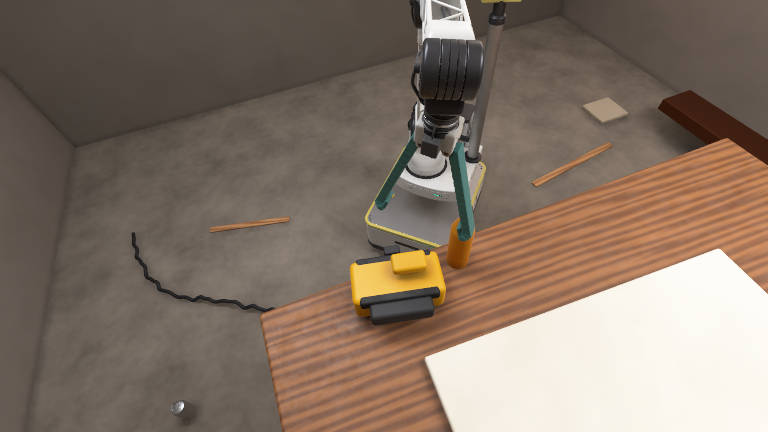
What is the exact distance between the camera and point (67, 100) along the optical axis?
8.734 ft

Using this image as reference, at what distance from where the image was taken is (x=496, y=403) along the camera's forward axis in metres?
0.95

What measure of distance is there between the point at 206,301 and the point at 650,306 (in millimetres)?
2026

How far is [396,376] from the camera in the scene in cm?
102.2

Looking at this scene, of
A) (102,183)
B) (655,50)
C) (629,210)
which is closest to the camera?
(629,210)

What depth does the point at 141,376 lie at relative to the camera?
184.6 centimetres

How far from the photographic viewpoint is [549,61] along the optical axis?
128.24 inches

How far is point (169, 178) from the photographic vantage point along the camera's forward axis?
104.88 inches

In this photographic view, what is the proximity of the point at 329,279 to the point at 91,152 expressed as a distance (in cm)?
226.5

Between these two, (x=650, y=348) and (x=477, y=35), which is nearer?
(x=650, y=348)

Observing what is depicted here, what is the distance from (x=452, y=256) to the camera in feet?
3.79

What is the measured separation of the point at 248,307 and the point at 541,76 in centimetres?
287.1

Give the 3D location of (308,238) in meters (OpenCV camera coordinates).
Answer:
(-0.462, 0.138, 2.284)

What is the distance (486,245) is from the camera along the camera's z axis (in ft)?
4.12

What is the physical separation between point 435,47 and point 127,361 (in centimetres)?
216.6

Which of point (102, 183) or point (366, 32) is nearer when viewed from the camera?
point (102, 183)

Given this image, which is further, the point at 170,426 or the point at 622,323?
the point at 170,426

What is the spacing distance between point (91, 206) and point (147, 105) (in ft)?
2.88

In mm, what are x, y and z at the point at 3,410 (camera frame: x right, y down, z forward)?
(-1689, 863, 1657)

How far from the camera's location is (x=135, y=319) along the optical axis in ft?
6.66

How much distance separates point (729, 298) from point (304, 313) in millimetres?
1241

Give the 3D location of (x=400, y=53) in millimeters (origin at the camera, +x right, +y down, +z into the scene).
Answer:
(149, -1471, 3378)

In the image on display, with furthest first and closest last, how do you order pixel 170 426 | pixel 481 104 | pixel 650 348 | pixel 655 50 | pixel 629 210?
pixel 655 50
pixel 170 426
pixel 481 104
pixel 629 210
pixel 650 348
